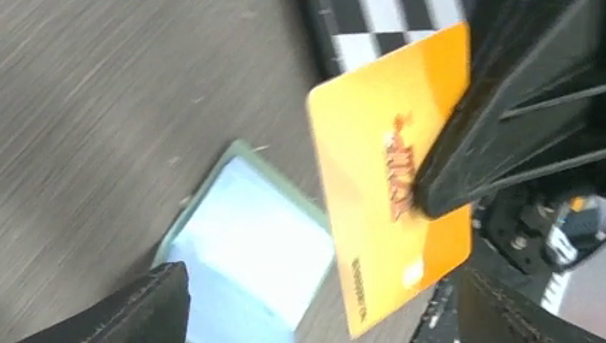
The camera is separated from the card seen at (389, 177) by 7 inches.
Measured from the camera, the closer of the point at (515, 169) and the point at (334, 27) is the point at (515, 169).
Comparing how far the point at (481, 257) and the point at (37, 17) are from the camera, the farther is the point at (481, 257).
Straight-line distance, the card seen at (389, 177) to the point at (334, 27): 11 inches.
Of the point at (276, 109) and the point at (54, 221), the shallower in depth is the point at (54, 221).
From where the picture was taken, the point at (294, 322) is about 15 inches away.
